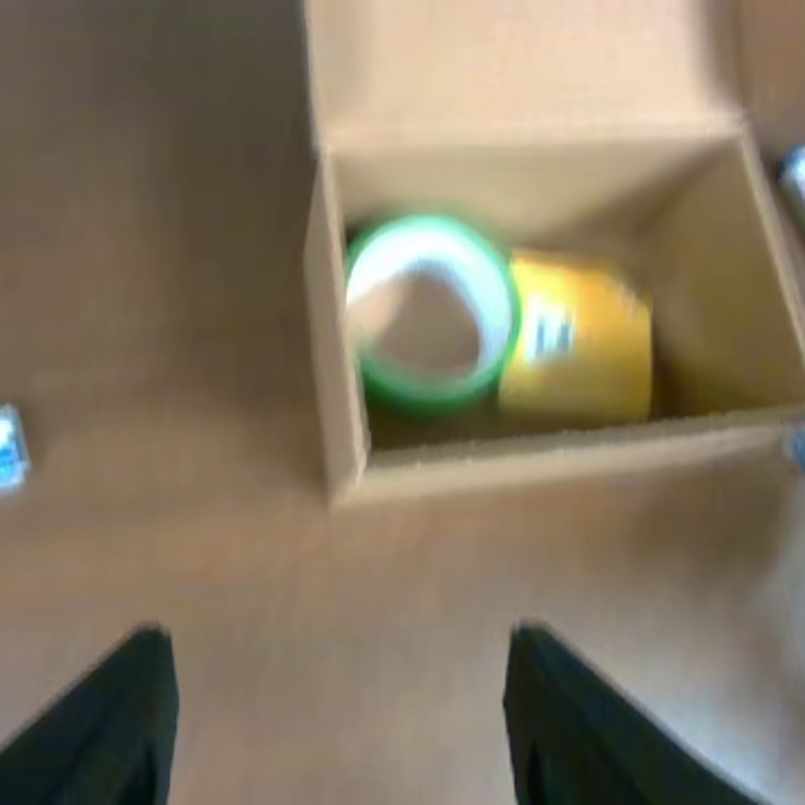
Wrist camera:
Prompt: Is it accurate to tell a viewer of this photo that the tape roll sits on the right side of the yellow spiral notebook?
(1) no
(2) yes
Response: 1

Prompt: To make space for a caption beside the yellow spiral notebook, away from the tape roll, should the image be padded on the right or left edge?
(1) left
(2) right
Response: 2

